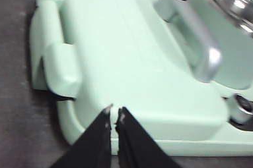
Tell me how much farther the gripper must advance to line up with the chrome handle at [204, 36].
Around 21.2 centimetres forward.
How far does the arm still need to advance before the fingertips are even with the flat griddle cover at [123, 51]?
The flat griddle cover at [123, 51] is 18.2 centimetres ahead.
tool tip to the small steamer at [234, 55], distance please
It measures 30.8 centimetres.
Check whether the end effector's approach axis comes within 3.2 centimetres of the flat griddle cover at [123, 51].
No
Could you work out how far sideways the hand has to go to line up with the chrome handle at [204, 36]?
Should be 9.9 centimetres to the right.
